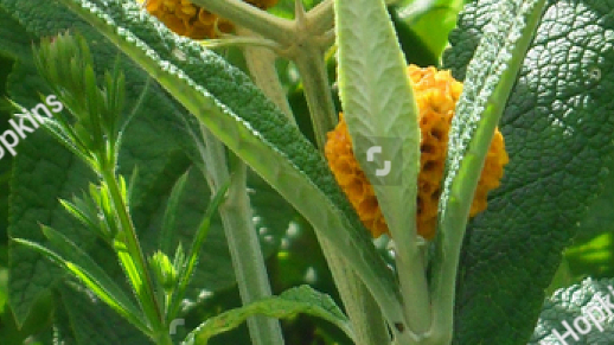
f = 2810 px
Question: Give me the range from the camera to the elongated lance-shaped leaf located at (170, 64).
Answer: 34.4 cm.

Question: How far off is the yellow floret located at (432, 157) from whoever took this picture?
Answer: 36.6 cm.

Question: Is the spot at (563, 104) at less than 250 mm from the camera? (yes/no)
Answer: No.

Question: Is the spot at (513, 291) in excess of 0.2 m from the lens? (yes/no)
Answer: Yes.

